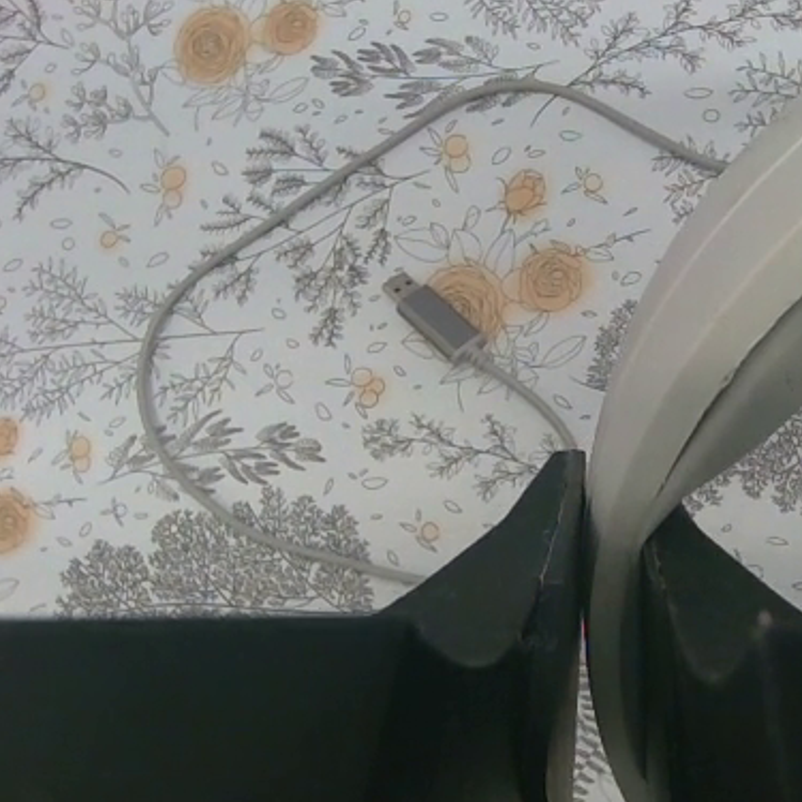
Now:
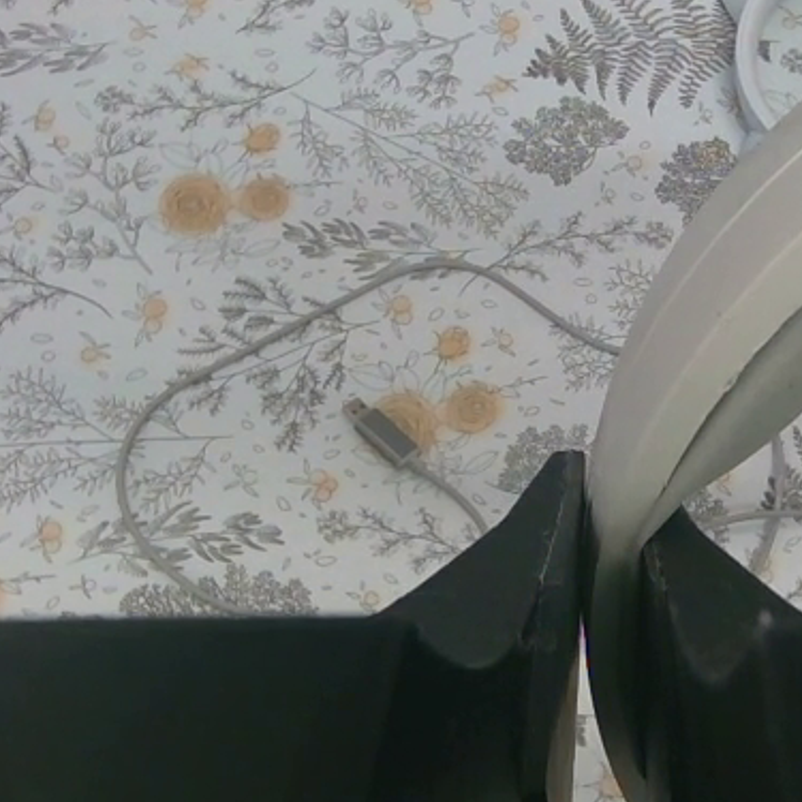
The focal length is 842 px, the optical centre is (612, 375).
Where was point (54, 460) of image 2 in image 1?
[79, 365]
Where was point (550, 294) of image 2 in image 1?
[654, 113]
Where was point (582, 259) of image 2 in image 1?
[697, 61]
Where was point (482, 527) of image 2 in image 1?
[565, 439]
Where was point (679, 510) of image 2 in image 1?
on the gripper
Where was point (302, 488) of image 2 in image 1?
[344, 392]
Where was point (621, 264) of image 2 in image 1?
[753, 61]
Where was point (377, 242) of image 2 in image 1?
[425, 67]
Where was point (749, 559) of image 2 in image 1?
out of view
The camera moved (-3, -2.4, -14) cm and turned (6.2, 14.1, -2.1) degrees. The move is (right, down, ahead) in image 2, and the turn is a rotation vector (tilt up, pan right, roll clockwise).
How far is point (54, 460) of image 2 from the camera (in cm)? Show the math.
Same point in image 1: (79, 365)
Lens distortion: small
With the camera's turn undone = (79, 365) rotated by (-6.2, -14.1, 2.1) degrees = (-277, 436)
Disparity in x = -277 − 54 = -331 px
Pixels from centre = -277 − 612 = -889 px
Depth = (focal length × move right − pixels from centre × move ahead) / disparity = (842 × (-3) − (-889) × (-14)) / (-331) = (-2526 − 12446) / (-331) = -14972 / (-331) = 45.2 cm
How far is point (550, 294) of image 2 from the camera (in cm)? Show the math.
Same point in image 1: (654, 113)
Lens distortion: small
With the camera's turn undone = (654, 113) rotated by (-6.2, -14.1, 2.1) degrees = (454, 205)
Disparity in x = 454 − 550 = -96 px
Pixels from centre = 454 − 612 = -158 px
Depth = (focal length × move right − pixels from centre × move ahead) / disparity = (842 × (-3) − (-158) × (-14)) / (-96) = (-2526 − 2212) / (-96) = -4738 / (-96) = 49.4 cm
